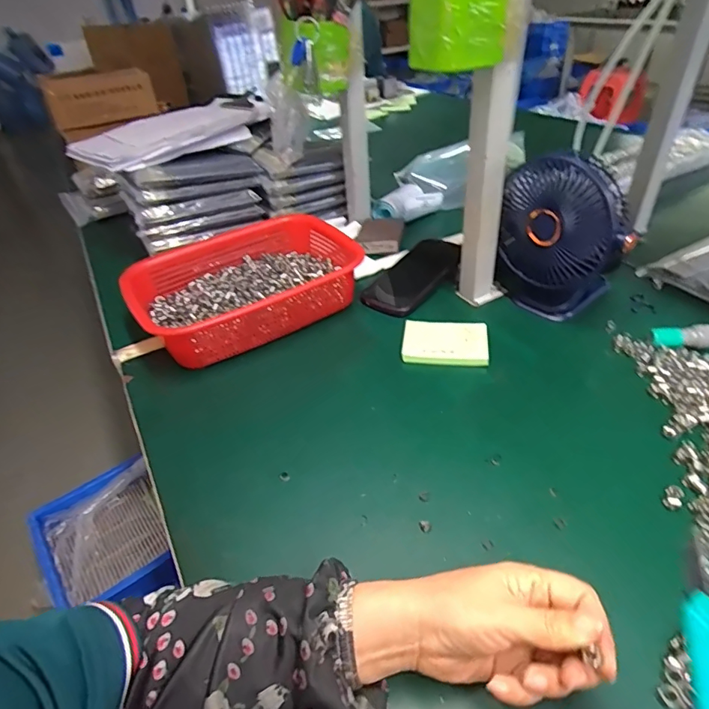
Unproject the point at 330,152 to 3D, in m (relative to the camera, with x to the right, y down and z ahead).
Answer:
(-0.042, -0.348, 0.817)

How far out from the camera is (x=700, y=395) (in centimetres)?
47.4

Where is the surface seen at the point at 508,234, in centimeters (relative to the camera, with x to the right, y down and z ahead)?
(19.2, -15.0, 59.2)

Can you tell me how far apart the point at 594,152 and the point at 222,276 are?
25.81 inches

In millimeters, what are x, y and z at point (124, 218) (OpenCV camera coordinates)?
(-520, -308, 1075)

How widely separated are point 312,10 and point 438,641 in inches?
28.25

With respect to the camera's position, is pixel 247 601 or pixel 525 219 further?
pixel 525 219

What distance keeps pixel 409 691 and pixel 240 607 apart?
122 millimetres

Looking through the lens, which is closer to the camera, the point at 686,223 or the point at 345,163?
the point at 345,163

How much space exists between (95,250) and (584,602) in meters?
1.106

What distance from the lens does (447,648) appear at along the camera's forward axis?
0.865 ft

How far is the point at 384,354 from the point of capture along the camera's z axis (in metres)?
0.565

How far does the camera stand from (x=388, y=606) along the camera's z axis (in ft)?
0.907

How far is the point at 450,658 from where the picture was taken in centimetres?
26.8

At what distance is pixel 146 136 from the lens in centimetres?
78.1

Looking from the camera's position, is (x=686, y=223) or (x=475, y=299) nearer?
(x=475, y=299)

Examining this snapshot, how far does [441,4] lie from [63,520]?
1.223 m

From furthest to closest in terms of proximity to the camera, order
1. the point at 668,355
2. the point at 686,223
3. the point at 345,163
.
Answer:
the point at 686,223
the point at 345,163
the point at 668,355

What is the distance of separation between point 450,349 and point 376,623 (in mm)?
339

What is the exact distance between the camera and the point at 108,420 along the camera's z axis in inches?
80.51

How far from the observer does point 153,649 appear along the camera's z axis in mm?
275

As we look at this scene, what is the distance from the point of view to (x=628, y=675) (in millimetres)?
303

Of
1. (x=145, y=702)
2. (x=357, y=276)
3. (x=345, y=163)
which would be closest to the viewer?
(x=145, y=702)
